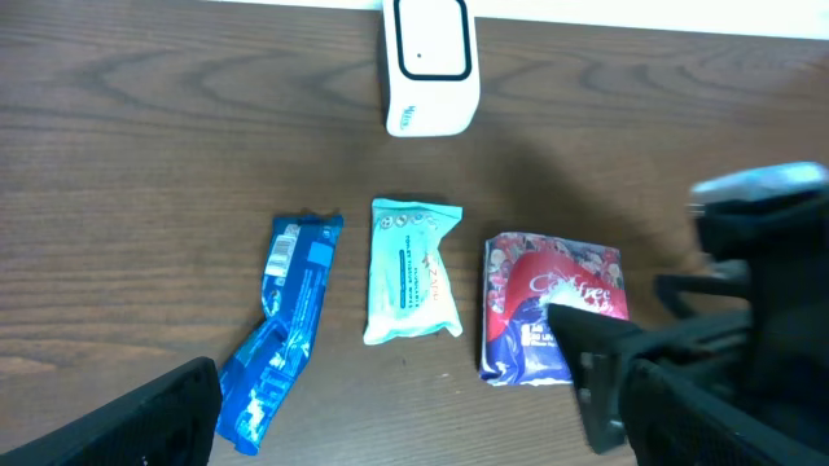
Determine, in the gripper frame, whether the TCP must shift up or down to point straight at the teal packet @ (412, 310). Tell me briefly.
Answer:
Move the gripper down.
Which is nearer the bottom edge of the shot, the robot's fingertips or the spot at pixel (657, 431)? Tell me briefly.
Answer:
The spot at pixel (657, 431) is nearer the bottom of the shot than the robot's fingertips.
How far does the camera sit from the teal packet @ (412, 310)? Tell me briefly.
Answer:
I'd say 342 millimeters.
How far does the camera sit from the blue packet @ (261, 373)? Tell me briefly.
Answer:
I'd say 305 millimeters.
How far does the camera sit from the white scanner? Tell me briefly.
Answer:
I'd say 385 millimeters.
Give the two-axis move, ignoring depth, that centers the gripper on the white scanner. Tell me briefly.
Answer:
Jog 11 millimeters right and 30 millimeters up.
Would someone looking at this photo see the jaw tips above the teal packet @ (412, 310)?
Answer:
No.
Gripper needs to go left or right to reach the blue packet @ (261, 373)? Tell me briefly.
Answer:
Should be left.
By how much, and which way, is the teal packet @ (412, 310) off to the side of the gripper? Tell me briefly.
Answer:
Roughly 4 millimeters left.
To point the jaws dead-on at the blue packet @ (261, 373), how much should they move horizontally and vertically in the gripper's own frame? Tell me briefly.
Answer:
You'd move 114 millimeters left and 153 millimeters down.
